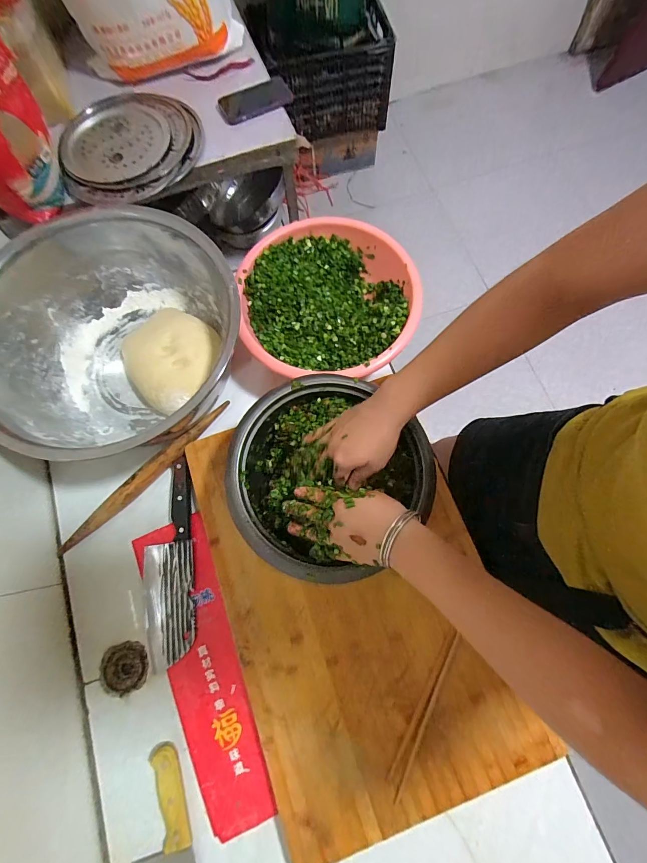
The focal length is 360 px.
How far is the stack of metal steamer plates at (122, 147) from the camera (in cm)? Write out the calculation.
Endpoints: (57, 146), (204, 146)
True span: about 29.2 cm
Span in the image = 204 - 57 = 147 px
Distance from the camera = focal length * true span / span in the image = 360 * 29.2 / 147 = 71.5 cm
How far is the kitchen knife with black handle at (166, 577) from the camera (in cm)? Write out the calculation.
Endpoints: (173, 467), (179, 660)
True span: about 29.1 cm
Span in the image = sqrt((179 - 173)^2 + (660 - 467)^2) = 193 px
Distance from the camera = focal length * true span / span in the image = 360 * 29.1 / 193 = 54.3 cm
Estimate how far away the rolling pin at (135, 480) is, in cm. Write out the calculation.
Endpoints: (59, 555), (228, 401)
True span: about 36.3 cm
Span in the image = sqrt((228 - 59)^2 + (555 - 401)^2) = 229 px
Distance from the camera = focal length * true span / span in the image = 360 * 36.3 / 229 = 57.1 cm
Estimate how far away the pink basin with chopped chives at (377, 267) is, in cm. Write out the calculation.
Endpoints: (238, 295), (423, 295)
True span: about 30.8 cm
Span in the image = 423 - 238 = 185 px
Distance from the camera = focal length * true span / span in the image = 360 * 30.8 / 185 = 59.9 cm
